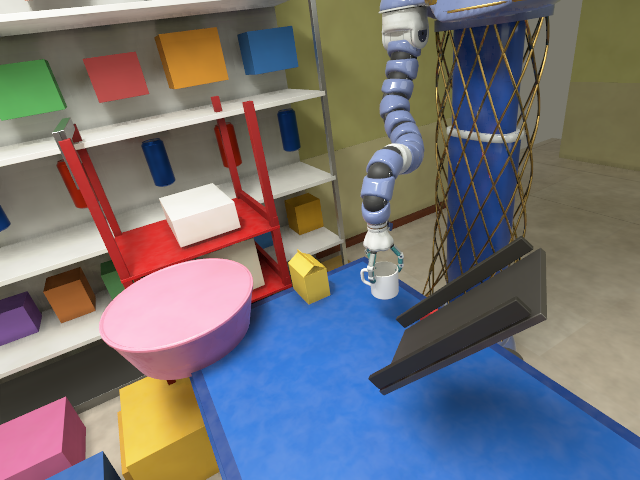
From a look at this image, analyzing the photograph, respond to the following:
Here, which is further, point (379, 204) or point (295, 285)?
point (295, 285)

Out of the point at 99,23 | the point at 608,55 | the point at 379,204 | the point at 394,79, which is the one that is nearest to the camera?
the point at 379,204

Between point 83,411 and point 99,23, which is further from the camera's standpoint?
point 83,411

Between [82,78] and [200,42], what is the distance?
64.7cm

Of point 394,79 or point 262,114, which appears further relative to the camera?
point 262,114

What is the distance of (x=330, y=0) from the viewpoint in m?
2.582

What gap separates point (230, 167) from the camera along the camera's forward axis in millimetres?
2094

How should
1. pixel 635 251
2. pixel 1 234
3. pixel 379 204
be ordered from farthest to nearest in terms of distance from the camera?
1. pixel 635 251
2. pixel 1 234
3. pixel 379 204

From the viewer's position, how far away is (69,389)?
7.207 feet

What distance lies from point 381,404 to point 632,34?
14.656 feet

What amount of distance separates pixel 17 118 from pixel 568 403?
101.39 inches

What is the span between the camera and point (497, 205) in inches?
62.22

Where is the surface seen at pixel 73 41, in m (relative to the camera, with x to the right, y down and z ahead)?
(-1.249, -1.005, 1.931)

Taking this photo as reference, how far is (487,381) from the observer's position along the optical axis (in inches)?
41.14

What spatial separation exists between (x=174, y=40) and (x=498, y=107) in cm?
159.0

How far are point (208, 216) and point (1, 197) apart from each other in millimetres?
1232

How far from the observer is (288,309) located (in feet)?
4.775

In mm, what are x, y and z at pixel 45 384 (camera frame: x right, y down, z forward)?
(-1628, 857, 2261)

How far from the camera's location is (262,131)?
2.565m

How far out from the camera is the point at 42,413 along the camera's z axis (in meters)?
1.827

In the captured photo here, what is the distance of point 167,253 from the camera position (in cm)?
167.8

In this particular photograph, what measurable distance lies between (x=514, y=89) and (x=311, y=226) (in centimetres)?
165.6

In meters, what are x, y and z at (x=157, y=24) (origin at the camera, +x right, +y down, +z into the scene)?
(-0.885, -1.174, 2.077)
